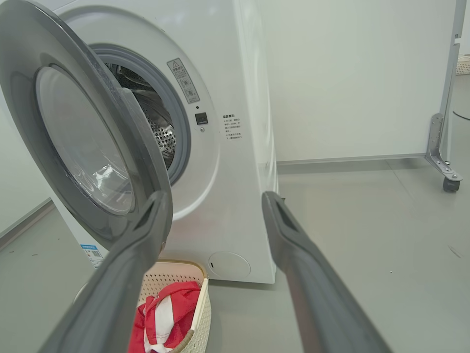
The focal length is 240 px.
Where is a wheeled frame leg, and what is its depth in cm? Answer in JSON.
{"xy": [452, 177], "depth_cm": 75.9}
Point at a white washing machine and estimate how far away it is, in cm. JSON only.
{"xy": [177, 48], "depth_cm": 38.4}
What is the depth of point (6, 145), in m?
1.172
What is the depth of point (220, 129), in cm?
42.9
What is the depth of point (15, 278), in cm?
92.2
